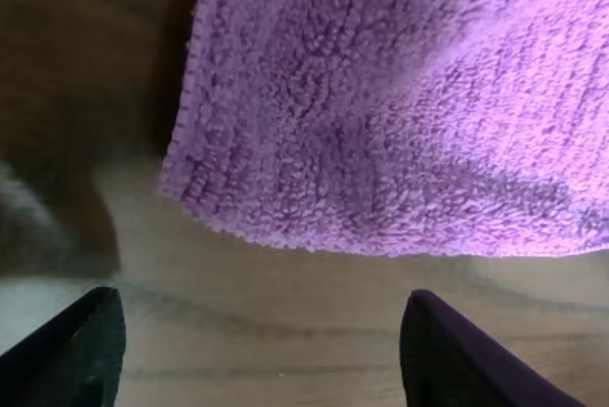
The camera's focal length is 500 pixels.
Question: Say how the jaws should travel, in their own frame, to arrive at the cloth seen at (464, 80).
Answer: 5.1 centimeters to the right, 3.1 centimeters up, 4.5 centimeters forward

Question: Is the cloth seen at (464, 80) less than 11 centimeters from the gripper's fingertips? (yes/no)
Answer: yes

